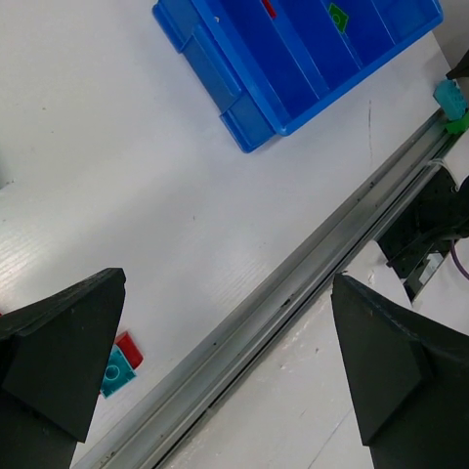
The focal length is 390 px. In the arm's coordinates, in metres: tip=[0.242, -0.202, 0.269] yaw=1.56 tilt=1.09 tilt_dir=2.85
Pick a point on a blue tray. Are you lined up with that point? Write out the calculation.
Blue tray: pixel (273, 61)
Going straight down, the gripper lands at: (116, 285)
Error right in the image: about 0.156 m
Error up in the image: about 0.261 m
Image right, in the arm's axes = (cos(yaw), sin(yaw)) = (cos(1.56), sin(1.56)) = (0.011, 1.000)
Image up, in the arm's axes = (-sin(yaw), cos(yaw)) = (-1.000, 0.011)
Move = error right * image right + error up * image up = 0.156 * (0.011, 1.000) + 0.261 * (-1.000, 0.011) = (-0.259, 0.159) m
New position = tip + move = (0.242, -0.202) + (-0.259, 0.159) = (-0.017, -0.043) m
Distance to move = sqrt((-0.259)^2 + 0.159^2) = 0.304 m
Lined up (within 0.02 m)? 0.304 >= 0.02, so no
